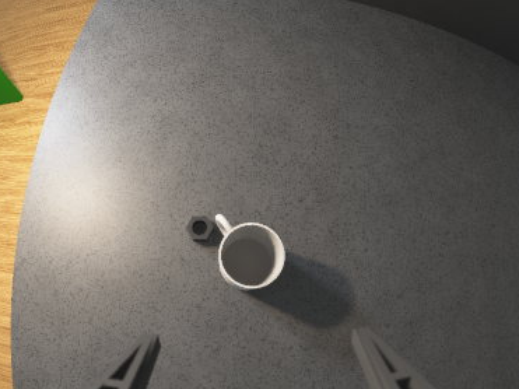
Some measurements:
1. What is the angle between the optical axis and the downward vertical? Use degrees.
about 20°
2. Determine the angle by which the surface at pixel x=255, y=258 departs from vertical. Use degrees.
about 90°
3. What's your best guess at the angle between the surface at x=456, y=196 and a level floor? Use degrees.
about 0°
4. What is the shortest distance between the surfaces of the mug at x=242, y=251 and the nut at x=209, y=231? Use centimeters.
about 1.1 cm
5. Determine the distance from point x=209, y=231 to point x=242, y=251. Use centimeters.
about 6.4 cm
